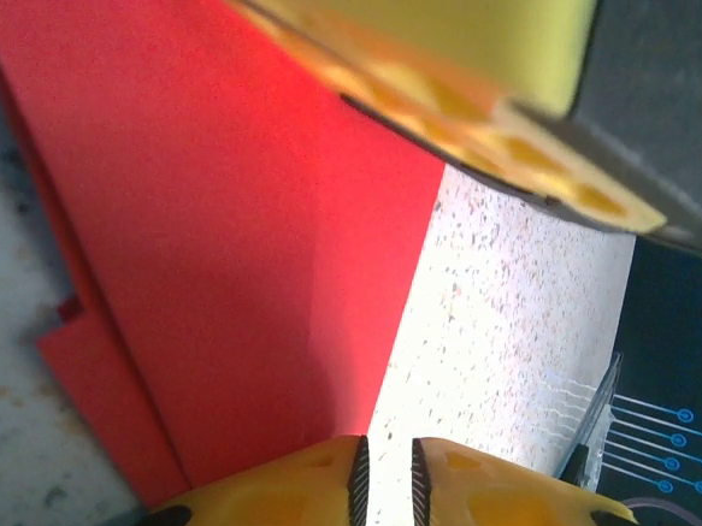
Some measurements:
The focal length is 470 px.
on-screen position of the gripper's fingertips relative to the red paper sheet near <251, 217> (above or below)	below
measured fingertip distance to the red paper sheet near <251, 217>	0.055 meters
